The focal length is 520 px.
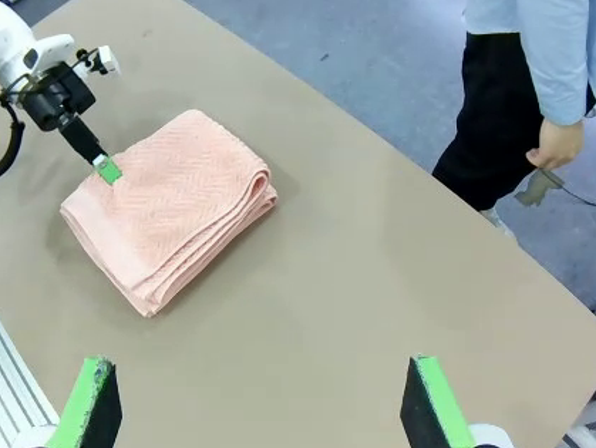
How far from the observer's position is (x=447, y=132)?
1818mm

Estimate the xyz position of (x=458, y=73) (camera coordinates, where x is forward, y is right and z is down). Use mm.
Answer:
(1949, 657, -603)

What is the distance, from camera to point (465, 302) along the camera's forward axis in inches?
24.62

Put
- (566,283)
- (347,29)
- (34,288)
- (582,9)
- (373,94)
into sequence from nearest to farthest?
(582,9), (34,288), (566,283), (373,94), (347,29)

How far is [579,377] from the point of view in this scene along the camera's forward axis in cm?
56.9

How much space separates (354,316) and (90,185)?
0.40m

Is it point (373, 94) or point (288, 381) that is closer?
point (288, 381)

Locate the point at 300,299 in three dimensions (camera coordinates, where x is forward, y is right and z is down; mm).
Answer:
(641, 4, 95)

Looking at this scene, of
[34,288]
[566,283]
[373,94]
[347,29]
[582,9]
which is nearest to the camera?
[582,9]

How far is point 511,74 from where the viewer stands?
74.4 centimetres

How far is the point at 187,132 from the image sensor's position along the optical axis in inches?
27.49

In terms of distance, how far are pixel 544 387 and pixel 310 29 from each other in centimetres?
187.6

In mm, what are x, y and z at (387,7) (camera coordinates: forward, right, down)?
(2148, 417, -965)

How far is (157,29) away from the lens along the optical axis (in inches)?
35.27

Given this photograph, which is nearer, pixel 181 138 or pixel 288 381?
pixel 288 381

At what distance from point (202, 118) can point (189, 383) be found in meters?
0.36

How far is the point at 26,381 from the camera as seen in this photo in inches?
29.57

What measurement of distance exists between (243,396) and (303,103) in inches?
17.54

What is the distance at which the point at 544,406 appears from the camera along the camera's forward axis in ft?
1.83

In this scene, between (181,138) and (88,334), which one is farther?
(181,138)

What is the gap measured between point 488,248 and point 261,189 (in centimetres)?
31.3

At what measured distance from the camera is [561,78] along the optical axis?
0.62 meters

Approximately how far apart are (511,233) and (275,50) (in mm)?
1190
